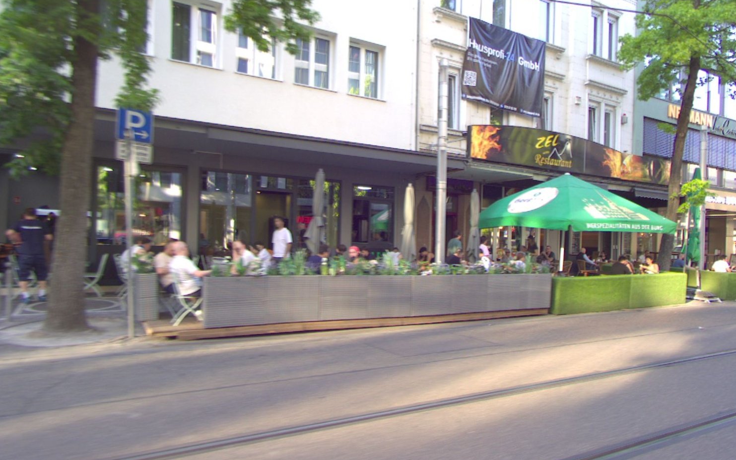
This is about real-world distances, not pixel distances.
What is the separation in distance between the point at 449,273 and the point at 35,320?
24.0 feet

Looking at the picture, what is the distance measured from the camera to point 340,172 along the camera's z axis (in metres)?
14.6

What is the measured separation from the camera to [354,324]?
8738 mm

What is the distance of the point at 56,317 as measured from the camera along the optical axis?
7.31 meters

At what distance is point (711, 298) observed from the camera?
14165 mm

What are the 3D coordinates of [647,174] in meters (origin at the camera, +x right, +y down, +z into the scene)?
(10.49, -1.98, 18.39)

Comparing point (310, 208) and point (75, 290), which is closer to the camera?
point (75, 290)

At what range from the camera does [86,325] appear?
7.53m

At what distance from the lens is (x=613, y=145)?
68.6 feet

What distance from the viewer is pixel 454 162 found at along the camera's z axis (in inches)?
536

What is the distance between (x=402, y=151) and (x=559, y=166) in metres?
6.27

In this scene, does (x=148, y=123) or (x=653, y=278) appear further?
(x=653, y=278)

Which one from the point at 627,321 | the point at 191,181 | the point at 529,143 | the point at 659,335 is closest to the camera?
the point at 659,335

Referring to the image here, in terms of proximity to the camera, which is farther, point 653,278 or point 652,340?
point 653,278

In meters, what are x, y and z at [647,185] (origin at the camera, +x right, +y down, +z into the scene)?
(10.37, -1.57, 18.16)

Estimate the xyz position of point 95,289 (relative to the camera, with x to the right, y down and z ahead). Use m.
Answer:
(-6.01, 1.25, 10.74)

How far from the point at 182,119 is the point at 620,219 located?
10.5 metres

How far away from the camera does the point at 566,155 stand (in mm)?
16102

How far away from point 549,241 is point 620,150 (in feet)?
17.7

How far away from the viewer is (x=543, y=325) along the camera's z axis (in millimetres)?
8874

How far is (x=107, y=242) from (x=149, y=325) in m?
5.23

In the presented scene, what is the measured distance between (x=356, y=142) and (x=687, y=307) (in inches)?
353

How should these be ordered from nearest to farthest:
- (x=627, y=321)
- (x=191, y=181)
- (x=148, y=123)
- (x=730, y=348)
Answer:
(x=730, y=348), (x=148, y=123), (x=627, y=321), (x=191, y=181)
